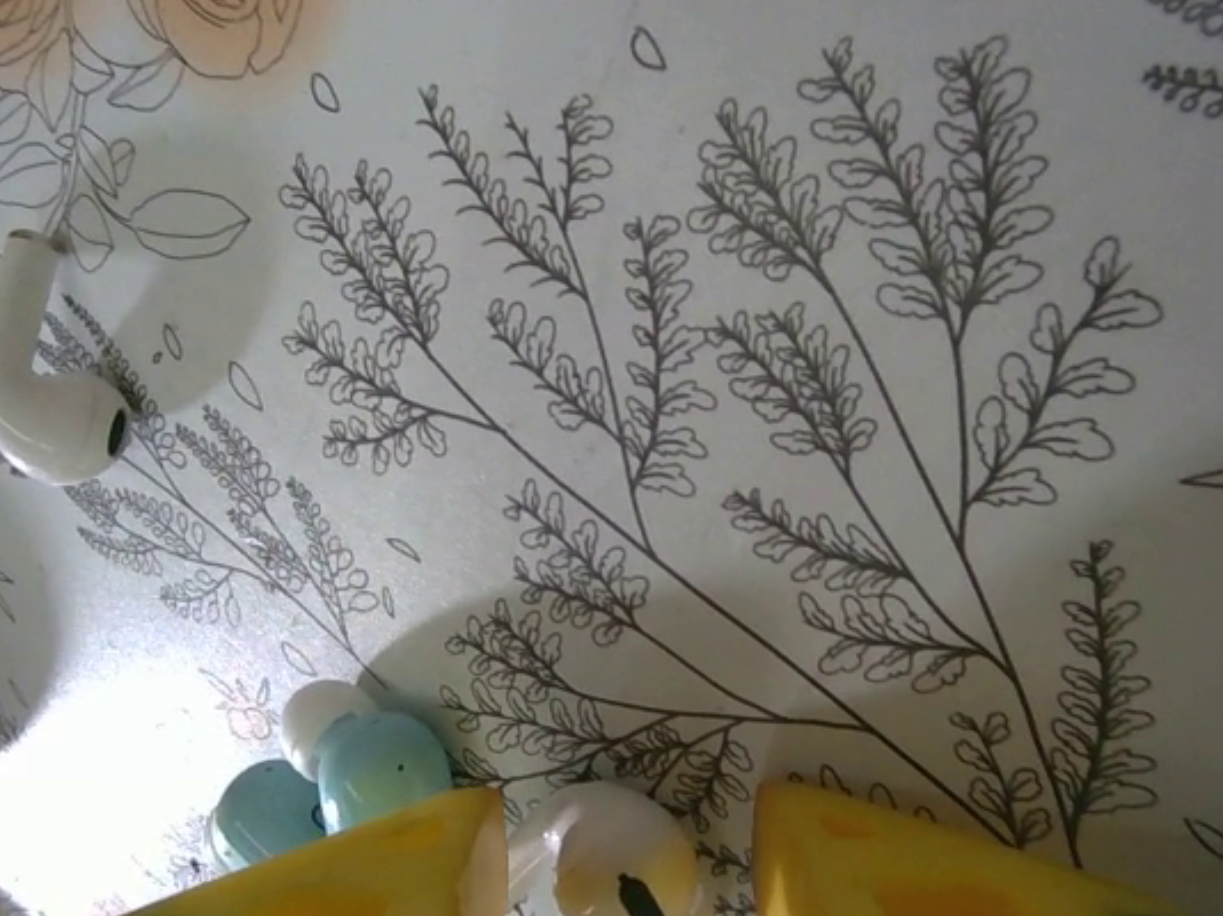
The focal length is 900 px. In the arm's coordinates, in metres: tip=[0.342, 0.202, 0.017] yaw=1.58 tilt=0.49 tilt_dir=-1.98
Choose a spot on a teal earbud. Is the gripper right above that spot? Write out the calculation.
Teal earbud: at (351, 775)
Where the gripper would land: (638, 818)
Offset right in the image ≈ -0.033 m
Offset up in the image ≈ 0.001 m
Image right, in the arm's axes = (cos(yaw), sin(yaw)) = (cos(1.58), sin(1.58)) = (-0.009, 1.000)
Image up, in the arm's axes = (-sin(yaw), cos(yaw)) = (-1.000, -0.009)
Move = offset right · image right + offset up · image up = -0.033 · (-0.009, 1.000) + 0.001 · (-1.000, -0.009) = (-0.001, -0.033) m
Target = tip + move = (0.342, 0.202) + (-0.001, -0.033) = (0.341, 0.169) m
Length of the move = √((-0.001)² + (-0.033)²) = 0.033 m
Lined up (within 0.02 m)? 0.033 ≥ 0.02, so no
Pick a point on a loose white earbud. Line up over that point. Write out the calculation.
Loose white earbud: at (619, 882)
Where the gripper would land: (638, 818)
Offset right in the image ≈ -0.001 m
Offset up in the image ≈ -0.005 m
Image right, in the arm's axes = (cos(yaw), sin(yaw)) = (cos(1.58), sin(1.58)) = (-0.009, 1.000)
Image up, in the arm's axes = (-sin(yaw), cos(yaw)) = (-1.000, -0.009)
Move = offset right · image right + offset up · image up = -0.001 · (-0.009, 1.000) + (-0.005) · (-1.000, -0.009) = (0.005, -0.001) m
Target = tip + move = (0.342, 0.202) + (0.005, -0.001) = (0.347, 0.201) m
Length of the move = √(0.005² + (-0.001)²) = 0.005 m
Lined up before moving (within 0.02 m)? 0.005 < 0.02, so yes
